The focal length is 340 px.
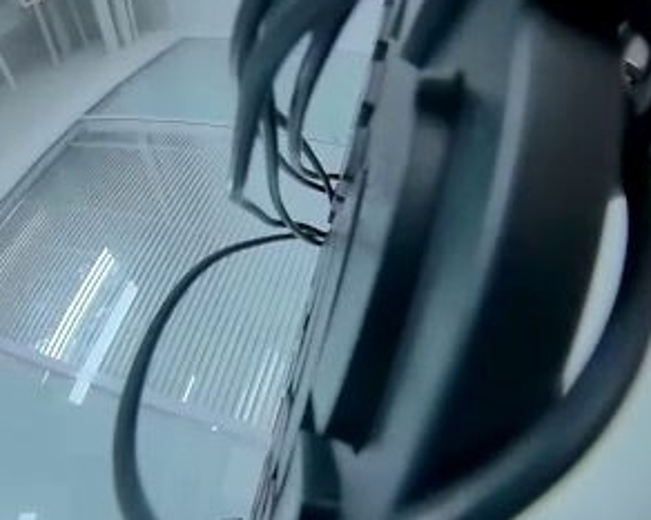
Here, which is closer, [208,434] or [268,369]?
[208,434]

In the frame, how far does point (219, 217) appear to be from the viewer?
3.317ft

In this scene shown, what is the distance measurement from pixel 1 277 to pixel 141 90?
1.10 meters

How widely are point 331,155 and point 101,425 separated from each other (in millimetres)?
1123

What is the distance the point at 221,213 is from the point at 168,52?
1.42m

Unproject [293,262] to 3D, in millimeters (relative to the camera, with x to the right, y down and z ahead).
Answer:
(-89, 5, 940)

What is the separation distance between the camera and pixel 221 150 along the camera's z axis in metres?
1.22

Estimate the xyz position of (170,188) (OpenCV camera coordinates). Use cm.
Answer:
(-50.3, -25.5, 107.2)

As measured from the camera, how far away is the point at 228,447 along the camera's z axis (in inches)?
24.26

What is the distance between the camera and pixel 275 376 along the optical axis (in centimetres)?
73.1

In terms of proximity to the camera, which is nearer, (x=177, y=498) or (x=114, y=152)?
(x=177, y=498)

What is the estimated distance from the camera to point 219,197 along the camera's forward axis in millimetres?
1066

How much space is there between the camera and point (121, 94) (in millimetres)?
1440

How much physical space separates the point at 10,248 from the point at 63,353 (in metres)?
0.51

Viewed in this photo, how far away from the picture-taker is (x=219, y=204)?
1.05 meters

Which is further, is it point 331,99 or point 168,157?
point 331,99

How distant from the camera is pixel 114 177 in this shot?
3.576 ft

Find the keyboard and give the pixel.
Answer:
(449, 222)
